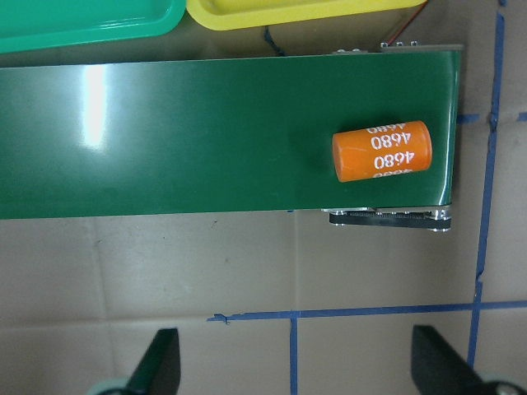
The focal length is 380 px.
Report the distance the orange cylinder located at (398, 148) lies ahead of the fingertips along the gripper's heading. I need it in mm.
=> roughly 202 millimetres
Is the orange cylinder located at (398, 148) positioned to the left or right of the gripper in this frame?
=> right
Gripper-frame vertical error to the orange cylinder located at (398, 148) in mm?
=> 86 millimetres up
